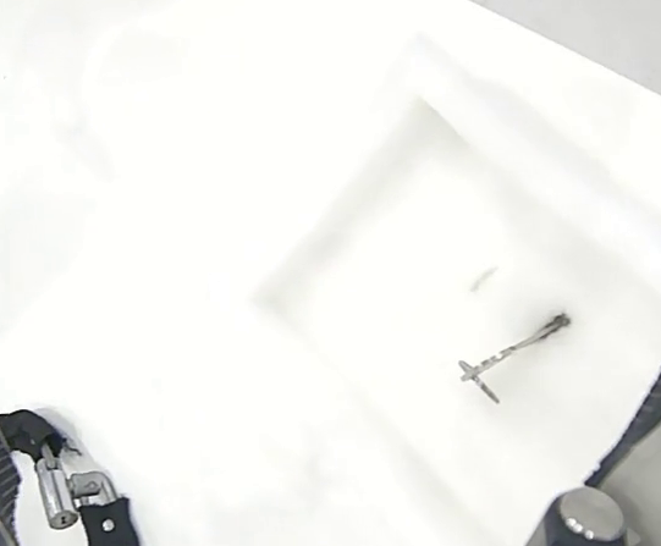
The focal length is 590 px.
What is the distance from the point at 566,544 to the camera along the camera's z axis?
0.077 metres

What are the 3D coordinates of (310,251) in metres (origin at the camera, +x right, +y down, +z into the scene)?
(-0.013, -0.011, 0.317)

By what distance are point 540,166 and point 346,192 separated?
0.100 m

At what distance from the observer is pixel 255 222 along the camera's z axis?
0.336 metres

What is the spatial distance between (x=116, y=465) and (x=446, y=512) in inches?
8.72

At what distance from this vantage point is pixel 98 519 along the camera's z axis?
1.140 feet

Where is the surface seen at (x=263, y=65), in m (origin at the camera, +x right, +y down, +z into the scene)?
(-0.040, -0.116, 0.343)

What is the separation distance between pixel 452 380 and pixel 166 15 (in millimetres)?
287

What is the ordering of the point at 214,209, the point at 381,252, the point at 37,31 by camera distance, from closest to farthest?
the point at 381,252
the point at 214,209
the point at 37,31

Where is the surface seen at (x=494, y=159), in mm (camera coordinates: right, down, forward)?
(68, -48, 257)

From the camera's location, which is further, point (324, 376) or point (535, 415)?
point (324, 376)

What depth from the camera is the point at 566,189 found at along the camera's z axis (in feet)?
0.800

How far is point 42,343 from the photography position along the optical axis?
0.407 m

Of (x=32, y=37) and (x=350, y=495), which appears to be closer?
(x=350, y=495)

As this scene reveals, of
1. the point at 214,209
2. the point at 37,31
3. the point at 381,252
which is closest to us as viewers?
the point at 381,252

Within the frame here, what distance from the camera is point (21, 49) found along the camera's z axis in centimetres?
44.2

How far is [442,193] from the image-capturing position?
27.8cm

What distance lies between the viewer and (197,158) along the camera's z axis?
35.9 cm

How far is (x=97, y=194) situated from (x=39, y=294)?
0.089 metres

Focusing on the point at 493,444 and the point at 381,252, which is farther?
the point at 381,252

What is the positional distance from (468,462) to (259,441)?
122 millimetres

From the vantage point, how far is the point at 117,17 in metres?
0.398

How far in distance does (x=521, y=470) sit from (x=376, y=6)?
23.9 cm
